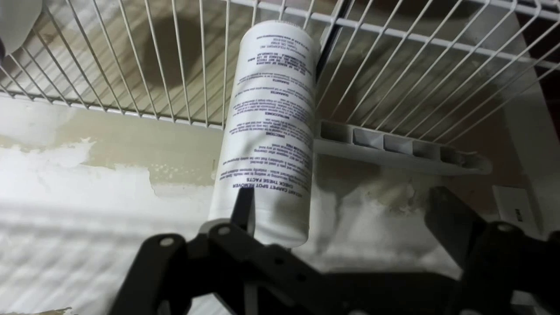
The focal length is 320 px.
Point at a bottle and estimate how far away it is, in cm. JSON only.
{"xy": [273, 122], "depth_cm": 25.7}
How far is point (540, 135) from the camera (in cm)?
65.2
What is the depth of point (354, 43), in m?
0.337
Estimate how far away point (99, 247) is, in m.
0.440
